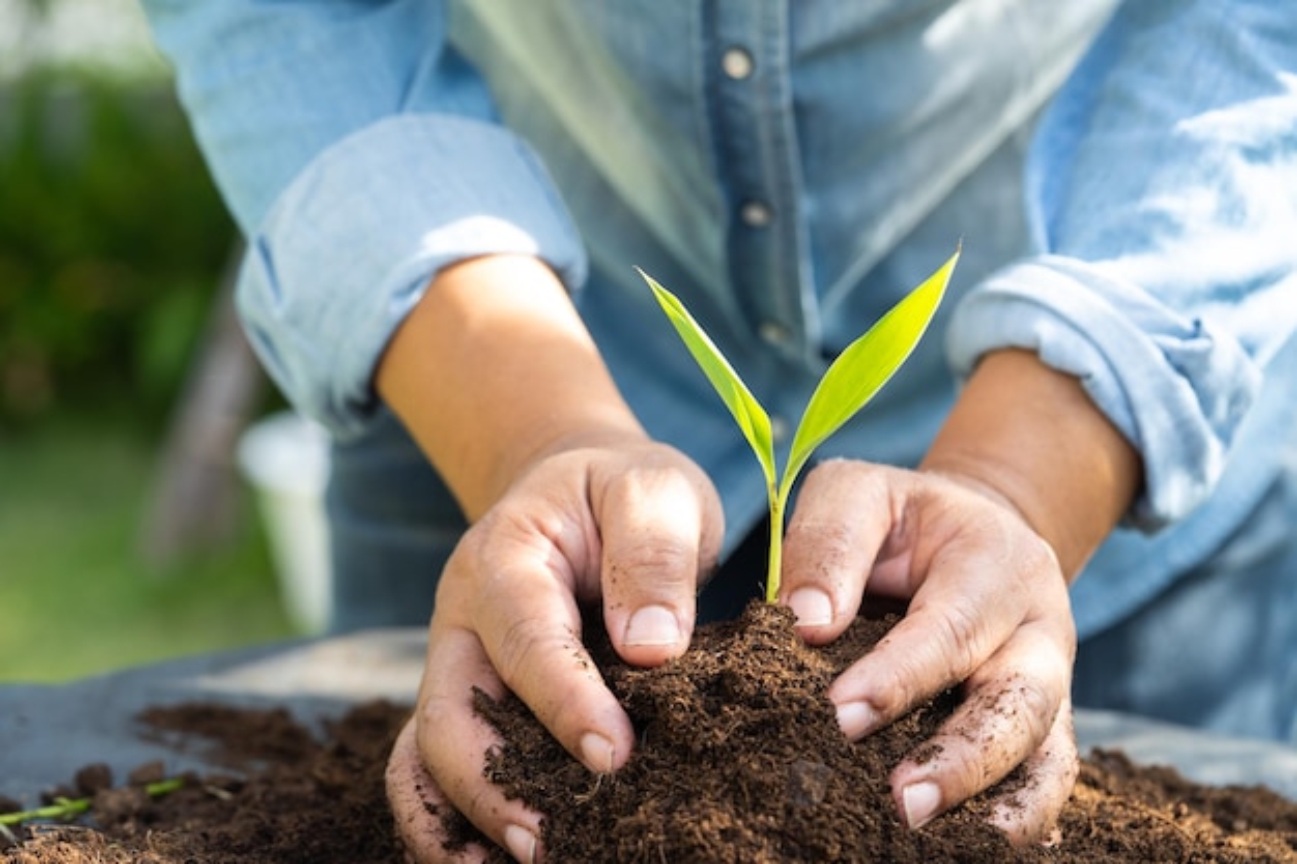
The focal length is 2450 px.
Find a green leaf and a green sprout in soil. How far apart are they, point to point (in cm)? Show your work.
Green leaf: at (865, 369), depth ≈ 66.8 cm
Green sprout in soil: at (827, 392), depth ≈ 67.4 cm
Gap across the image ≈ 1.1 cm
Depth gap = 67.4 - 66.8 = 0.6 cm
Distance = √(gap across the image² + depth gap²) = √(1.1² + 0.6²) = 1.3 cm
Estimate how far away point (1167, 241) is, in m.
0.79
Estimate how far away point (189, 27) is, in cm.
87.6
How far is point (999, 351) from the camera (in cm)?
79.1
